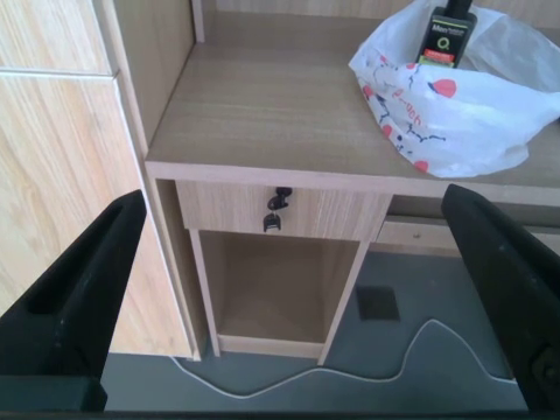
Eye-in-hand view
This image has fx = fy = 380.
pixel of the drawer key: [273, 217]
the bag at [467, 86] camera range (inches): 17.6
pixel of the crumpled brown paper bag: crumpled brown paper bag not found
